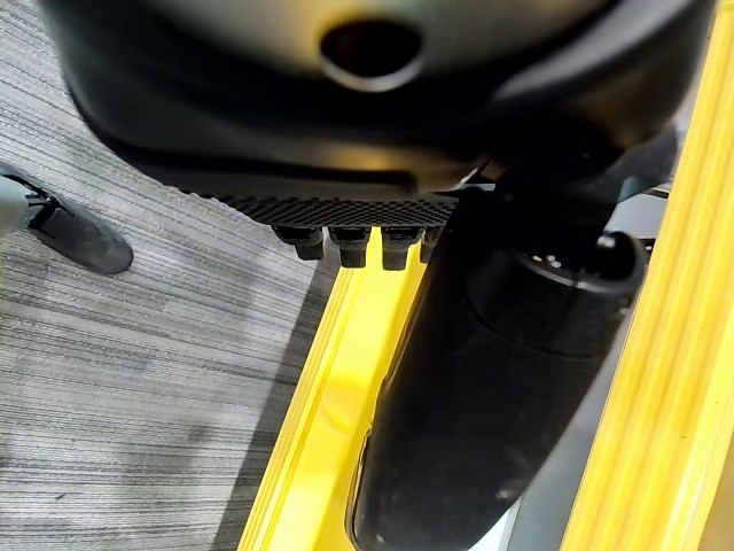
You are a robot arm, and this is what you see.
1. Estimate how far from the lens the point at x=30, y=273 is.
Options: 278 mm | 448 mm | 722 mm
448 mm
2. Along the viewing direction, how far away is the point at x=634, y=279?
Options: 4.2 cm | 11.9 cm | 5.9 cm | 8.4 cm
5.9 cm
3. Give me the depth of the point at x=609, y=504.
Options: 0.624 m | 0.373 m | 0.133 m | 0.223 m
0.223 m
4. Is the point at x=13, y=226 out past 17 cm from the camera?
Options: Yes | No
Yes
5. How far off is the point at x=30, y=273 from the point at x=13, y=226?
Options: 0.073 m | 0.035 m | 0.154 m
0.073 m
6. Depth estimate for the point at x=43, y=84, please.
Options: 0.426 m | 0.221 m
0.426 m
